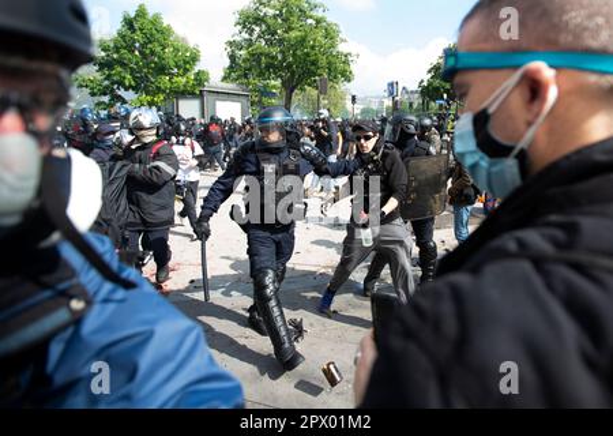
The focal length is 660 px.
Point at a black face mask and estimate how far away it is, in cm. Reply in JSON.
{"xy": [495, 143], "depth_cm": 97.9}
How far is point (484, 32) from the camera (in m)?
0.97
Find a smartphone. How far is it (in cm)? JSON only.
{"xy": [382, 312], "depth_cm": 107.4}
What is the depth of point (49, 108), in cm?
83.6
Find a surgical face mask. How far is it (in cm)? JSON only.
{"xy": [491, 150], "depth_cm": 99.0}
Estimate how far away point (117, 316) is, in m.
0.87
